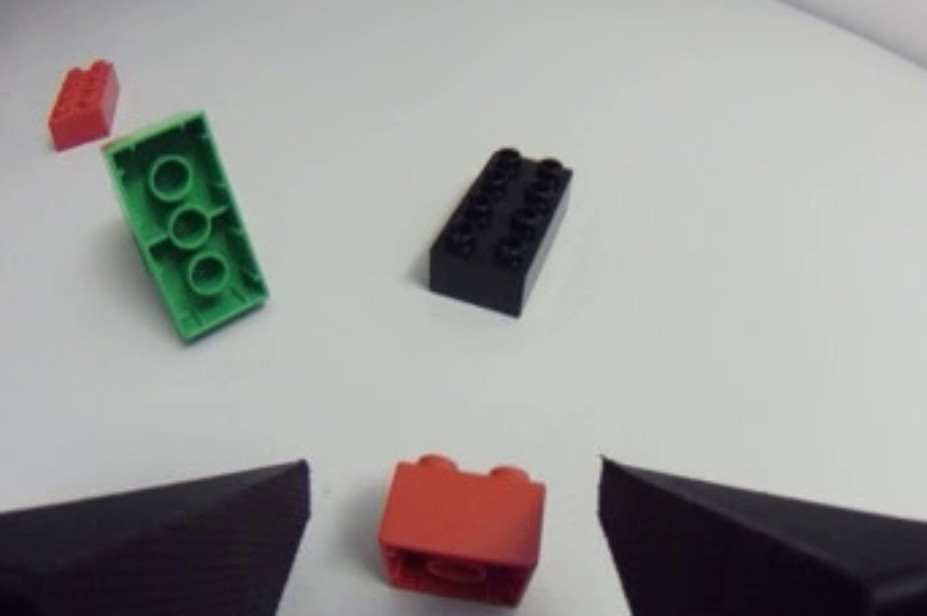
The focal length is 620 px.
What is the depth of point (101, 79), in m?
0.28
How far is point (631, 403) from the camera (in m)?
0.17
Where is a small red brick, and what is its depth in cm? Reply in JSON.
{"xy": [460, 528], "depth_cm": 11.6}
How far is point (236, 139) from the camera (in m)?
0.27
